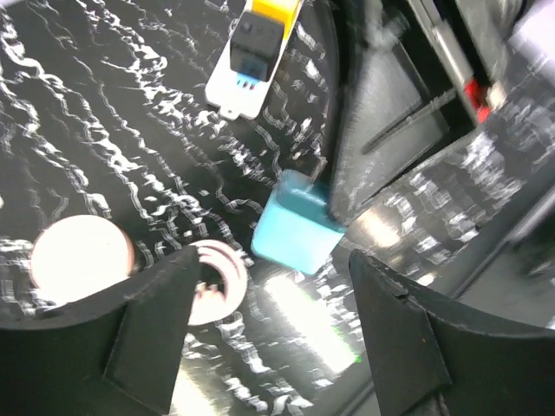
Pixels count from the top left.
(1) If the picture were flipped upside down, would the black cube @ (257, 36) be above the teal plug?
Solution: no
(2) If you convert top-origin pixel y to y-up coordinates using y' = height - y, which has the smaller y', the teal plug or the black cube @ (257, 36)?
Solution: the teal plug
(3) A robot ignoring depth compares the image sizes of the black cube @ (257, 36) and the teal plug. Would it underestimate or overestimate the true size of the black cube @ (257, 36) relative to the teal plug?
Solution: underestimate
